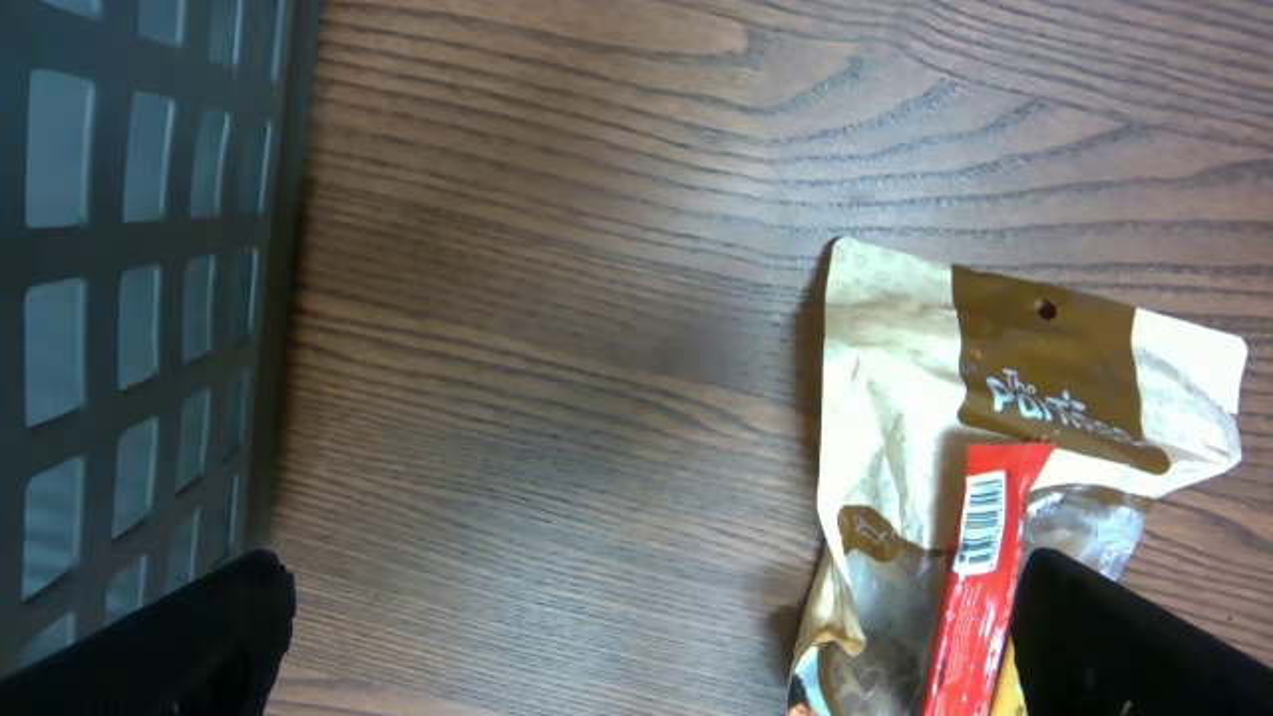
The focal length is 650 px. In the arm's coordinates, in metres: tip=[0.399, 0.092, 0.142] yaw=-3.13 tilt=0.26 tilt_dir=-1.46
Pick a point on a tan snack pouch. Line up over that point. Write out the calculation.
Tan snack pouch: at (975, 357)
Where the gripper would land: (647, 371)
Offset right in the image ≈ 0.109 m
Offset up in the image ≈ 0.012 m
Image right, in the arm's axes = (cos(yaw), sin(yaw)) = (cos(-3.13), sin(-3.13)) = (-1.000, -0.012)
Image up, in the arm's axes = (-sin(yaw), cos(yaw)) = (0.012, -1.000)
Move = offset right × image right + offset up × image up = 0.109 × (-1.000, -0.012) + 0.012 × (0.012, -1.000) = (-0.109, -0.013) m
Goal = tip + move = (0.399, 0.092) + (-0.109, -0.013) = (0.290, 0.079) m
Length of the move = √((-0.109)² + (-0.013)²) = 0.110 m
Lined up before moving (within 0.02 m)? 0.110 ≥ 0.02, so no
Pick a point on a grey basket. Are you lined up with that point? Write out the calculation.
Grey basket: at (156, 86)
Where the gripper would land: (647, 371)
Offset right in the image ≈ -0.101 m
Offset up in the image ≈ 0.081 m
Image right, in the arm's axes = (cos(yaw), sin(yaw)) = (cos(-3.13), sin(-3.13)) = (-1.000, -0.012)
Image up, in the arm's axes = (-sin(yaw), cos(yaw)) = (0.012, -1.000)
Move = offset right × image right + offset up × image up = -0.101 × (-1.000, -0.012) + 0.081 × (0.012, -1.000) = (0.102, -0.080) m
Goal = tip + move = (0.399, 0.092) + (0.102, -0.080) = (0.501, 0.012) m
Length of the move = √(0.102² + (-0.080)²) = 0.130 m
Lined up (within 0.02 m)? 0.130 ≥ 0.02, so no
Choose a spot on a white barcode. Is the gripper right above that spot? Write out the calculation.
White barcode: at (983, 496)
Where the gripper would land: (647, 371)
Offset right in the image ≈ 0.105 m
Offset up in the image ≈ -0.027 m
Image right, in the arm's axes = (cos(yaw), sin(yaw)) = (cos(-3.13), sin(-3.13)) = (-1.000, -0.012)
Image up, in the arm's axes = (-sin(yaw), cos(yaw)) = (0.012, -1.000)
Move = offset right × image right + offset up × image up = 0.105 × (-1.000, -0.012) + (-0.027) × (0.012, -1.000) = (-0.105, 0.026) m
Goal = tip + move = (0.399, 0.092) + (-0.105, 0.026) = (0.294, 0.118) m
Length of the move = √((-0.105)² + 0.026²) = 0.108 m
Lined up (within 0.02 m)? 0.108 ≥ 0.02, so no
